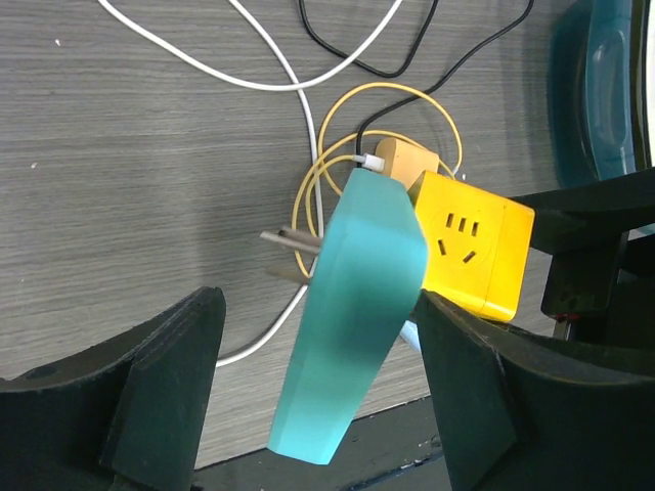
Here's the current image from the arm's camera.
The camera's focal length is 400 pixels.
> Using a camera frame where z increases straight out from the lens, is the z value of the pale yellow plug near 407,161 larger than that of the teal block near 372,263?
yes
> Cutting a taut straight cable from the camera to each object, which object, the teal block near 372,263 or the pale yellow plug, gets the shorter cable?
the teal block
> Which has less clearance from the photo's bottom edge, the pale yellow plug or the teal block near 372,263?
the teal block
